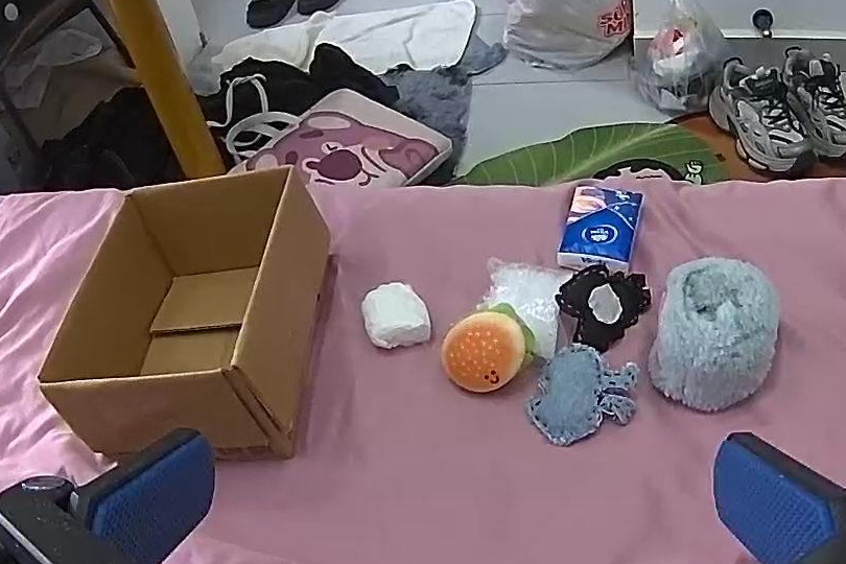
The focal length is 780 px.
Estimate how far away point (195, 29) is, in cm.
183.4
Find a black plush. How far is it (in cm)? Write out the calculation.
Location: (633, 291)
Edges: (575, 275), (628, 328)
Apparent size = √((628 − 575)² + (328 − 275)²) = 75 px
Real size ≈ 4.9 cm
Distance = focal length × real size / apparent size = 780 × 4.9 / 75 = 51.0 cm
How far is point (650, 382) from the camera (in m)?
0.463
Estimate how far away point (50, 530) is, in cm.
7.6
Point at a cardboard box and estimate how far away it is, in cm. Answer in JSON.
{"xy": [191, 315], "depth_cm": 57.5}
